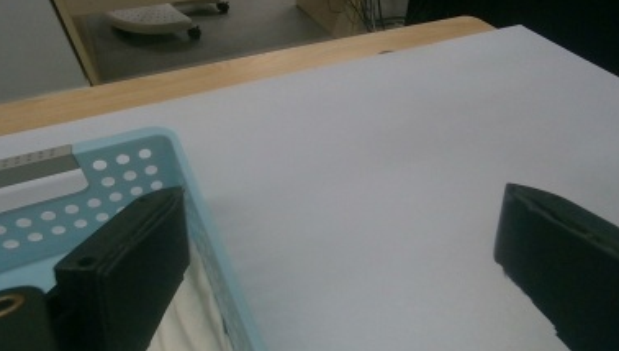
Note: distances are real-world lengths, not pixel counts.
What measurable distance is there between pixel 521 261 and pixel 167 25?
1.838m

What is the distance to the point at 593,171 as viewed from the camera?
369 millimetres

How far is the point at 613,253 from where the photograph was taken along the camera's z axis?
0.063 m

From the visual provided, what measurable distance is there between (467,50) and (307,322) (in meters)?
0.475

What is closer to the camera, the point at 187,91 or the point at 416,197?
the point at 416,197

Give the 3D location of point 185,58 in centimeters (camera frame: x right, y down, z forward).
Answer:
(-56.2, -53.1, 160.3)

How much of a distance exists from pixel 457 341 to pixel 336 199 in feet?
0.473

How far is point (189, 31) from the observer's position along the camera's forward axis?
170.5 centimetres

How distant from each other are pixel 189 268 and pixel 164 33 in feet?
5.873

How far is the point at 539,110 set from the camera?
1.438 feet

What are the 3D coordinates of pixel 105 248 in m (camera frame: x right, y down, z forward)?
(-0.036, 0.013, 0.062)

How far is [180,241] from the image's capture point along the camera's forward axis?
8.5 centimetres

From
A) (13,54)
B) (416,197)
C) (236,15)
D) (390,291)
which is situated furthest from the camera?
(236,15)

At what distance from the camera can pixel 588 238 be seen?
67mm

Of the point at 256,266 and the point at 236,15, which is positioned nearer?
the point at 256,266

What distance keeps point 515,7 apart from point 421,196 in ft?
3.358

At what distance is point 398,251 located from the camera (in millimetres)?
288

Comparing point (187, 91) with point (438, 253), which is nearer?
point (438, 253)

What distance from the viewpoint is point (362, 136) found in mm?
383

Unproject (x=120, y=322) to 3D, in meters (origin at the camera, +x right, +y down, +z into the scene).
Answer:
(-0.034, 0.026, 0.062)

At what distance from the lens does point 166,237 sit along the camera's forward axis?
7.8 centimetres

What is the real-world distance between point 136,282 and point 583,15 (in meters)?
1.165

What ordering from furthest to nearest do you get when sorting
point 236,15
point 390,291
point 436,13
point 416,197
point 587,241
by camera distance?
point 236,15 → point 436,13 → point 416,197 → point 390,291 → point 587,241
